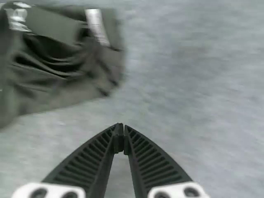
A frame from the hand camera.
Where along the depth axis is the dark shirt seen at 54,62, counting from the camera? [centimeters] It's about 22.6cm away.
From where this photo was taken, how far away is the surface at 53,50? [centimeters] 22.1cm or so.
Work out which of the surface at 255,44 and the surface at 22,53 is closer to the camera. It's the surface at 22,53.
